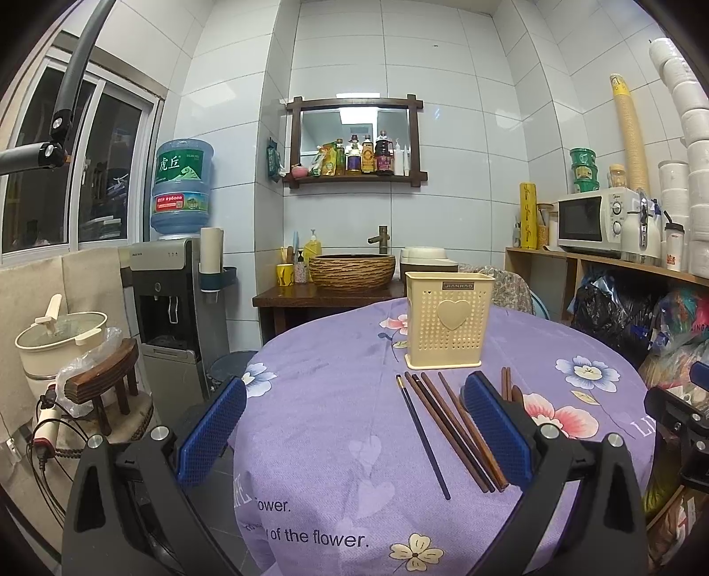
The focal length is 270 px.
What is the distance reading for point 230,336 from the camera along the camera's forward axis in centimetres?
115.3

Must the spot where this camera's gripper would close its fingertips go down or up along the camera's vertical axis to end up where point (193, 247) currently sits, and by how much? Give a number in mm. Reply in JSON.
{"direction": "up", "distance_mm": 212}

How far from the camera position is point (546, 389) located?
0.329 m

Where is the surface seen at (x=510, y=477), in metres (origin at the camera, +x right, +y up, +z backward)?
(0.048, -0.056, -0.061)

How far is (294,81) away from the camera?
1.260m

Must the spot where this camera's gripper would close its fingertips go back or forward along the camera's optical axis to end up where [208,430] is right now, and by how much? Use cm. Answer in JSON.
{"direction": "back", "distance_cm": 5.8}

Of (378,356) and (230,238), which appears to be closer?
(378,356)

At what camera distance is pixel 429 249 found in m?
0.976

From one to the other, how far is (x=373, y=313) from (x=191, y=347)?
2.315 feet

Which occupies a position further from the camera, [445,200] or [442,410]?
[445,200]

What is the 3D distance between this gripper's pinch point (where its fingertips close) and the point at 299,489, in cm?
16.4

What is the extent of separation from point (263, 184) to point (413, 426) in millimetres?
1164

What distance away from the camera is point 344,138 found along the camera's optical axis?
4.402ft

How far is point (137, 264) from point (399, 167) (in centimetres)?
130.2

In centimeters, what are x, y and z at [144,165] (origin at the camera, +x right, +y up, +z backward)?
(-94.1, 59.1, -82.6)

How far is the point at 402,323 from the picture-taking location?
676 millimetres

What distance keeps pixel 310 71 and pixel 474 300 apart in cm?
171.1

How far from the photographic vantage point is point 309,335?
23.65 inches

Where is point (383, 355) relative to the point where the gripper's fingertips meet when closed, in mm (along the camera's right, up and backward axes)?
(51, -72, -361)

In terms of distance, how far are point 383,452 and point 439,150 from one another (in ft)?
5.033

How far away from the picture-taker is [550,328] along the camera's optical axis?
0.566 metres

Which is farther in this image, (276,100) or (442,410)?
(276,100)

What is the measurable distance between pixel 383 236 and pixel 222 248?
781 millimetres

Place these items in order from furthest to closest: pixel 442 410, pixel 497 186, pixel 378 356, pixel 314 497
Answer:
pixel 497 186 → pixel 378 356 → pixel 442 410 → pixel 314 497

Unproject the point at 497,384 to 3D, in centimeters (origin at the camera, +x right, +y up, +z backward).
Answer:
(21.9, -13.5, -36.5)

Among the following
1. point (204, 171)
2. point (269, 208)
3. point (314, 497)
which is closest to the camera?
point (314, 497)

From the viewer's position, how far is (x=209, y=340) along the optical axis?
3.205 feet
